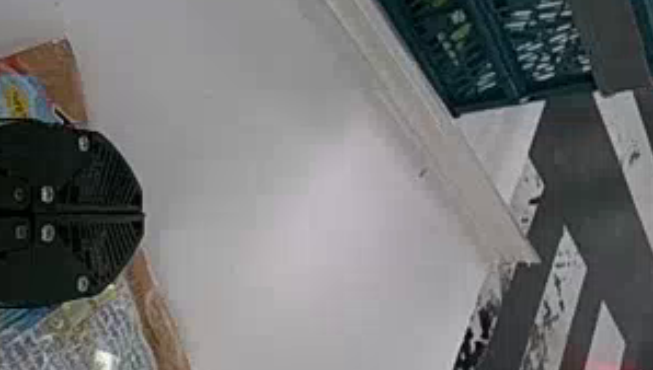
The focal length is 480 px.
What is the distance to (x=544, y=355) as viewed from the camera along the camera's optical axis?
2.36 m

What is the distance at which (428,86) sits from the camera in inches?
13.69

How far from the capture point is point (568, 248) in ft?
8.47

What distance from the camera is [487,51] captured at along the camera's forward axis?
36.2cm

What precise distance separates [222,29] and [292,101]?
63 mm

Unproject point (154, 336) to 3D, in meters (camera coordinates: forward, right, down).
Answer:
(0.228, -0.086, 0.076)

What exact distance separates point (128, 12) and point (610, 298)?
134.62 inches

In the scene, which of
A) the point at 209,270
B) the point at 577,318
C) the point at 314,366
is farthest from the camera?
the point at 577,318

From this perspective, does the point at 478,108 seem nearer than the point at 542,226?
Yes

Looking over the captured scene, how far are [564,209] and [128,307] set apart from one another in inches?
105.35

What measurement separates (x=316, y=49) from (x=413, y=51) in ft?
0.32

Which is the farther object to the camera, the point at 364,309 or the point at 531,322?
the point at 531,322

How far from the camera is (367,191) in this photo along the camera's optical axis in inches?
14.11

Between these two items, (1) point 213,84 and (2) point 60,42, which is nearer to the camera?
(2) point 60,42

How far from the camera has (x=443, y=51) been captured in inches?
15.22

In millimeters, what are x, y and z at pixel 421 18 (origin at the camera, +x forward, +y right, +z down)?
(371, 71, -125)

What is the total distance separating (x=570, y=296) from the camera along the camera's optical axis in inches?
101.75

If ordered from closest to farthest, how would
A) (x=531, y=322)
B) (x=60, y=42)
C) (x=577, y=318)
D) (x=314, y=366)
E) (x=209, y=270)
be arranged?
1. (x=60, y=42)
2. (x=209, y=270)
3. (x=314, y=366)
4. (x=531, y=322)
5. (x=577, y=318)

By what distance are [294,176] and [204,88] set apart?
3.18 inches

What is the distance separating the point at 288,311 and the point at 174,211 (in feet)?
0.34

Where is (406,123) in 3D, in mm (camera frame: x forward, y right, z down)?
(381, 61, -48)

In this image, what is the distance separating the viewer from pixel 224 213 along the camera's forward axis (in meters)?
0.27

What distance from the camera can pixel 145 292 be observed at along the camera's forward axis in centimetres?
22.7
